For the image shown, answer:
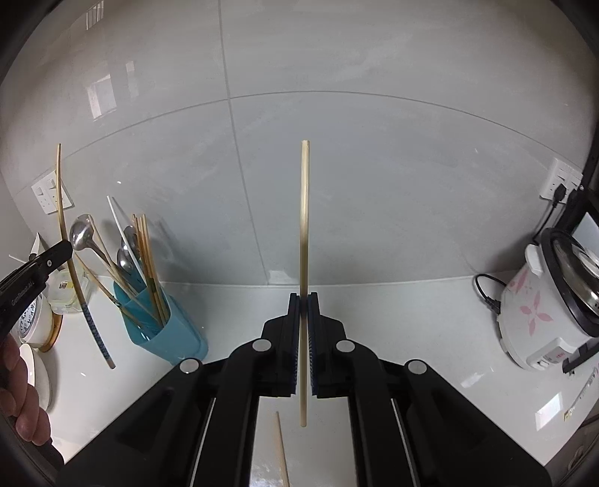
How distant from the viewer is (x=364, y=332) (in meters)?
0.371

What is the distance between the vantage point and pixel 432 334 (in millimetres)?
353

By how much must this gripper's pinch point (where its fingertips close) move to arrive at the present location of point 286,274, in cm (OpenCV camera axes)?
(-3.5, 1.7, 28.5)

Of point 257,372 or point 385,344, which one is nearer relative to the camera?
point 257,372

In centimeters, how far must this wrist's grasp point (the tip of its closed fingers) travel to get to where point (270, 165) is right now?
18.9

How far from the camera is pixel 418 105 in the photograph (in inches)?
7.75

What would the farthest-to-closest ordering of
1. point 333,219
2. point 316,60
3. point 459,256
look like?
point 459,256
point 333,219
point 316,60

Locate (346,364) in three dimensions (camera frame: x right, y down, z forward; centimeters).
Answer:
(1.4, 4.0, 6.8)

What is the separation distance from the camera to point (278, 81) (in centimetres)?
18.8

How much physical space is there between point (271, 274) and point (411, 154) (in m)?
0.306

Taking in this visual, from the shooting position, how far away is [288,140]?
237 millimetres

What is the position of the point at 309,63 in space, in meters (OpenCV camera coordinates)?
(0.005, -0.175, 0.174)

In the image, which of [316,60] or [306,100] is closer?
[316,60]

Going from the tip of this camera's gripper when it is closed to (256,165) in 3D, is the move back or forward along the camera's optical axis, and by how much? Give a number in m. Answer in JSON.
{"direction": "forward", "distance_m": 0.131}

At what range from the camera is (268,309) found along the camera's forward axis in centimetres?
40.9

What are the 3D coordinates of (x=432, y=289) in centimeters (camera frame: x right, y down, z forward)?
(26.5, 9.3, 42.1)

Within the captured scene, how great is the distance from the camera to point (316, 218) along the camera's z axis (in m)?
0.320

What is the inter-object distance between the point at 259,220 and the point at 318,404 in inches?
11.49

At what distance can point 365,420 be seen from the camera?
0.138ft

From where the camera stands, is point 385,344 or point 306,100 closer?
point 306,100

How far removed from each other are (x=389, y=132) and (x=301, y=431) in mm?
416

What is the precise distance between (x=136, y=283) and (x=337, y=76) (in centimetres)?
42.3

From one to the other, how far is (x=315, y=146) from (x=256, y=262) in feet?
0.737

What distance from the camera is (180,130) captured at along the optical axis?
0.715 ft

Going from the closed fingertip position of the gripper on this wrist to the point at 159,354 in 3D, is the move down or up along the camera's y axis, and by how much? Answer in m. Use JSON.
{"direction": "down", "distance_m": 0.123}

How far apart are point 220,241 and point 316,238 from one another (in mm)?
154

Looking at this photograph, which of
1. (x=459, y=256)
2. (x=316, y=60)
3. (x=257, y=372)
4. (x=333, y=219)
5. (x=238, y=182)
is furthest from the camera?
(x=459, y=256)
